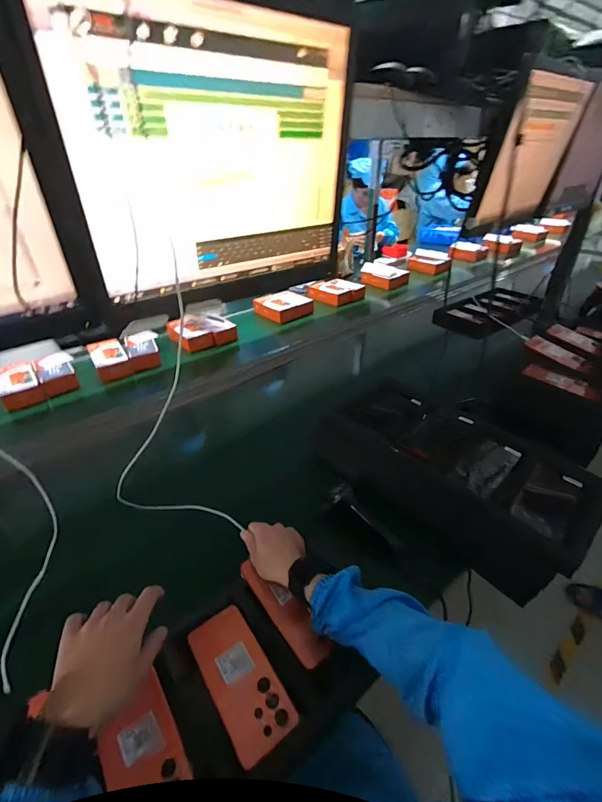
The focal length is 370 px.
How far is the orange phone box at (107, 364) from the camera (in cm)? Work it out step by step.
Edges: (102, 340), (120, 380)
Actual span across the view ≈ 15.5 cm
Span in the image = √((120 − 102)² + (380 − 340)²) = 44 px
Distance = focal length × actual span ÷ span in the image = 370 × 15.5 ÷ 44 = 130.3 cm
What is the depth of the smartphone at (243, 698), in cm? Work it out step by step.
Edges: (205, 622), (273, 749)
Actual span across the view ≈ 18.6 cm
Span in the image = √((273 − 205)² + (749 − 622)²) = 144 px
Distance = focal length × actual span ÷ span in the image = 370 × 18.6 ÷ 144 = 47.8 cm
